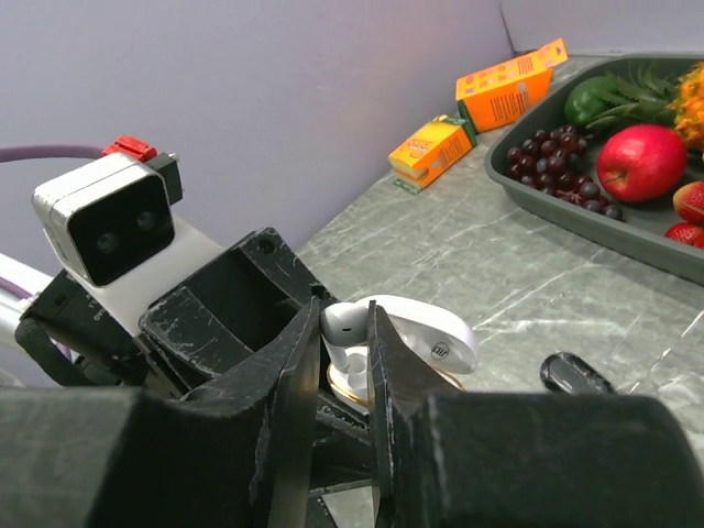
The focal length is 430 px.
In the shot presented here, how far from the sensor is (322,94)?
27.15 inches

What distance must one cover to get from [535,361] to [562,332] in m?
0.039

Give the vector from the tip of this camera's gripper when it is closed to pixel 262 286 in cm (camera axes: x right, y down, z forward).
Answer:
(-4.0, -0.7, 5.1)

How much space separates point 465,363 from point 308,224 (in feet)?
2.077

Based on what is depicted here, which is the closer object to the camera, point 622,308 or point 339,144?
point 622,308

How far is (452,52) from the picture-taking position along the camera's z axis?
779mm

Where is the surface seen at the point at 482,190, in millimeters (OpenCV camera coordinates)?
(172, -99, 608)

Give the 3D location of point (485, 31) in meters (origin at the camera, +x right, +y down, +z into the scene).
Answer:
(0.234, -0.428, 0.798)

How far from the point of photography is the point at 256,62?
24.54 inches

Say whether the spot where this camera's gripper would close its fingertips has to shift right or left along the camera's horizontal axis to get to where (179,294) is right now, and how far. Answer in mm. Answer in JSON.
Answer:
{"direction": "left", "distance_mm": 68}

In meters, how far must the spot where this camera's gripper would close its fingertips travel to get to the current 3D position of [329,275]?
0.499

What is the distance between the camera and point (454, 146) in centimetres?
66.5

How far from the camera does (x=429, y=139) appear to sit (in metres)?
0.672

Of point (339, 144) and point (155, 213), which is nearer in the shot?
point (155, 213)

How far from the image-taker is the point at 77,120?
0.543 meters

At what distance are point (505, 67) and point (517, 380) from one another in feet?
1.609

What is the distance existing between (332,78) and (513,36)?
39.3 cm

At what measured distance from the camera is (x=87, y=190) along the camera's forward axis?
0.522 ft

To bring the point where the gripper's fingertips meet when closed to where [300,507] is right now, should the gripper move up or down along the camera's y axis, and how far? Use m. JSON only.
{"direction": "down", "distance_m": 0.032}

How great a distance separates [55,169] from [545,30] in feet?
2.655

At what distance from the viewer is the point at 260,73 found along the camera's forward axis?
63.0cm

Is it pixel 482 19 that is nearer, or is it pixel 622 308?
pixel 622 308

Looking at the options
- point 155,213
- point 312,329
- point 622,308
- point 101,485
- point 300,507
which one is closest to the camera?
point 101,485

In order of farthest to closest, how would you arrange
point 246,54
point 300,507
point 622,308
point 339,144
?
point 339,144
point 246,54
point 622,308
point 300,507

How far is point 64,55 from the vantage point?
0.514 m

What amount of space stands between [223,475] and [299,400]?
0.035m

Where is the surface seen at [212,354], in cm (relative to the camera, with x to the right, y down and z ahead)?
(-5.7, 3.6, 16.6)
